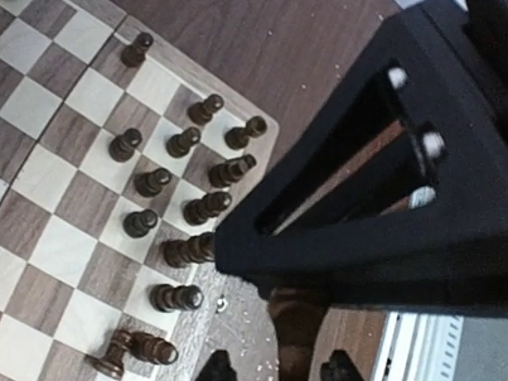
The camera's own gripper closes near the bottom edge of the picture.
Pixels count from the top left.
<question>Left of the end effector or right of it, where's the board near (3,274)?</question>
<answer>left</answer>
<question>Give the two-axis move, ignoring depth, that centers the gripper on the dark pawn near (134,53).</question>
<answer>9.4 cm to the left; 3.6 cm up</answer>
<question>How far would my fingertips travel in a straight line to get to the dark brown rook near (202,111)?</question>
<answer>approximately 20.7 cm</answer>
<question>How far away along the pointing direction is the board near (3,274) from the gripper fingertips?</question>
<answer>approximately 7.5 cm</answer>
